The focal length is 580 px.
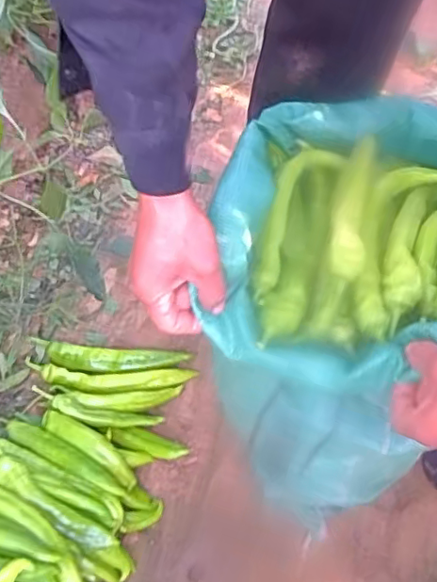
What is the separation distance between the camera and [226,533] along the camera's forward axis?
0.786 metres

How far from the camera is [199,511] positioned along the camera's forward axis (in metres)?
0.808

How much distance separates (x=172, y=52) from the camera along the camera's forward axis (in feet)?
1.445

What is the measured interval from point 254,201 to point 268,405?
0.720 feet

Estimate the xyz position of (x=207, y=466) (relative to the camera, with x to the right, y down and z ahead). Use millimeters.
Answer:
(-16, 265, 841)

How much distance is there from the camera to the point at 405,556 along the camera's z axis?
2.468ft

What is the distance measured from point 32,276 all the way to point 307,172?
1.923 feet

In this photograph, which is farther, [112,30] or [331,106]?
[331,106]

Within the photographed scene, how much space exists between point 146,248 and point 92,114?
78.6 centimetres

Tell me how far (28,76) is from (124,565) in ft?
3.187

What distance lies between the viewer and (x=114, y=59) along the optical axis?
1.394 feet

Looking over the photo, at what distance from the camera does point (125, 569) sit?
72.3 cm

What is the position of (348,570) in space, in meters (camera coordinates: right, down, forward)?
(0.180, 0.386, 0.754)

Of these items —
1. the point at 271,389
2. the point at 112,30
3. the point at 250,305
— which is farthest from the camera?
the point at 271,389

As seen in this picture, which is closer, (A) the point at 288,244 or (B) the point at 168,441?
(A) the point at 288,244

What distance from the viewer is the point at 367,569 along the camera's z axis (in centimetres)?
75.1

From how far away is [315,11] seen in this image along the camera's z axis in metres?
0.630

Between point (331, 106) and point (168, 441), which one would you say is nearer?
point (331, 106)

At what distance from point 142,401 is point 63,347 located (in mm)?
166

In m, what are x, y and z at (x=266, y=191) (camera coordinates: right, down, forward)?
(0.048, -0.098, 0.596)

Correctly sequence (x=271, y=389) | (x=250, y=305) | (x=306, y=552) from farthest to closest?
(x=306, y=552) > (x=271, y=389) > (x=250, y=305)

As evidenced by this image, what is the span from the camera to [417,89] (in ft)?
4.429

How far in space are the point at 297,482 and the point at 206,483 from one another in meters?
0.163
